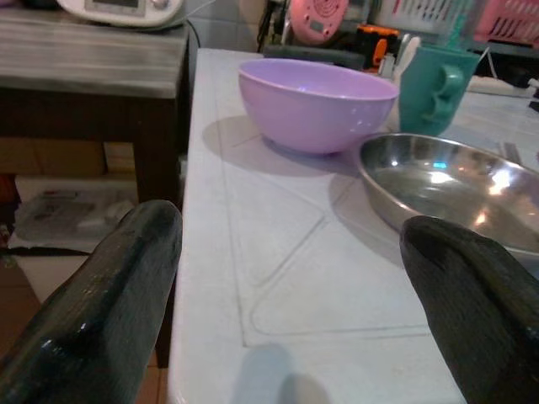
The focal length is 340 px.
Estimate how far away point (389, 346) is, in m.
0.149
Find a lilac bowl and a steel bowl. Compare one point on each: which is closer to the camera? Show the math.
Lilac bowl: pixel (312, 107), depth ≈ 24.7 cm
Steel bowl: pixel (416, 174), depth ≈ 28.7 cm
Comparison: 24.7 < 28.7
Closer to the camera: lilac bowl
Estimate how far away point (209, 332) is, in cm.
14.5
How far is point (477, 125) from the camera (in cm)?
48.2
